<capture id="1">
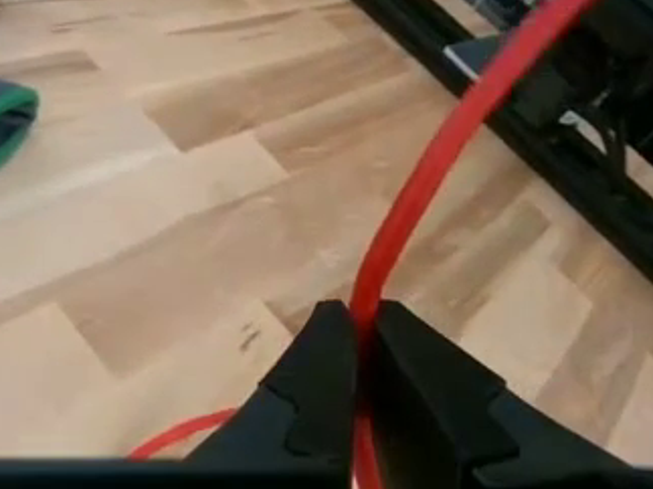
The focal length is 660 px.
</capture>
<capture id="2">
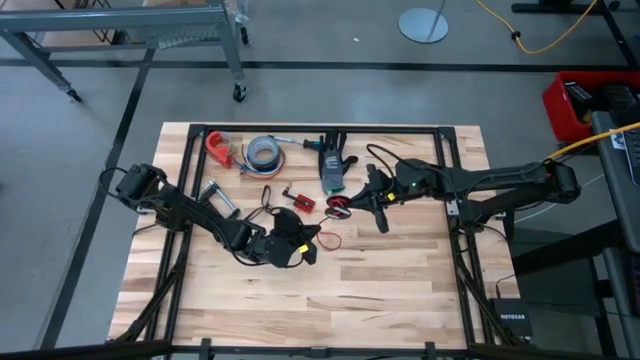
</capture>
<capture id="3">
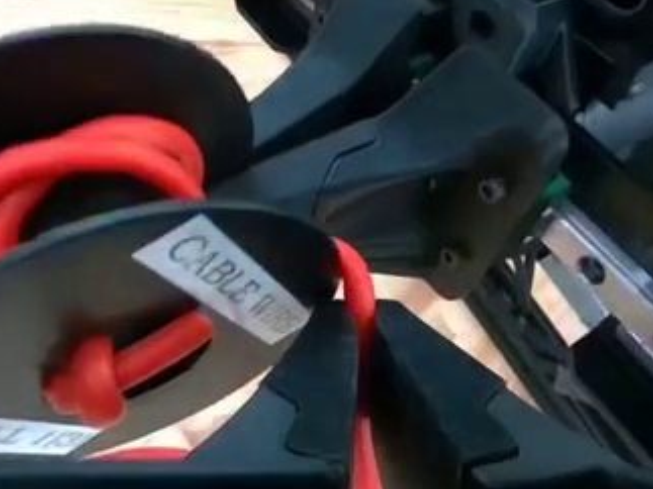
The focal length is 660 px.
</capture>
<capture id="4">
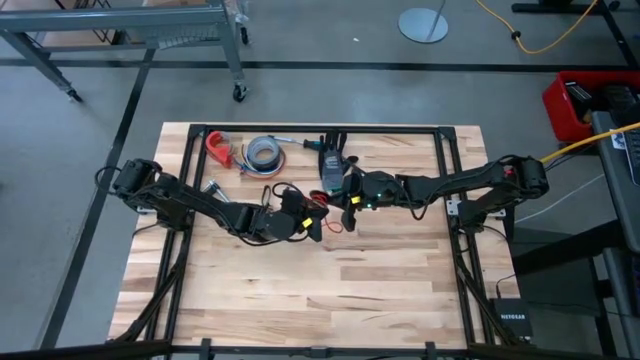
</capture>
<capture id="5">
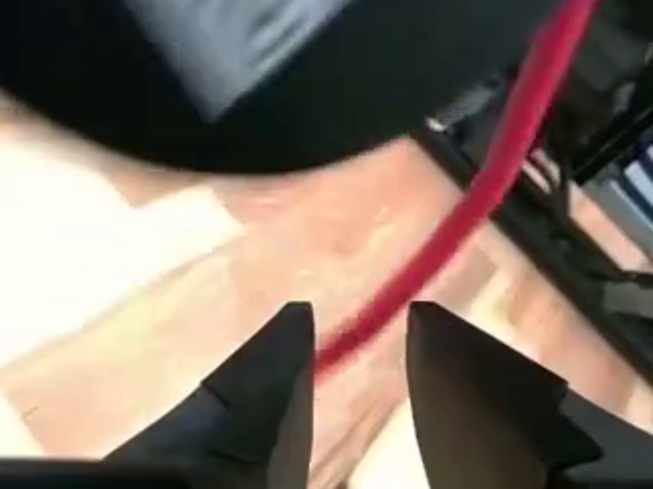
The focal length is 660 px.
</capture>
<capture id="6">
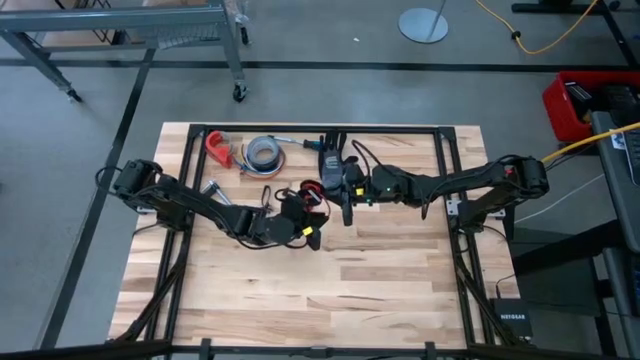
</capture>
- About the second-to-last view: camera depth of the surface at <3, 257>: 27.6 cm
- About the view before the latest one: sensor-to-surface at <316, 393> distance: 33.2 cm
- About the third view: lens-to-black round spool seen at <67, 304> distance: 8.5 cm
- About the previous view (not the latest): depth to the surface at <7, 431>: 23.7 cm
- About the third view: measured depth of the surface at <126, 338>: 9.6 cm
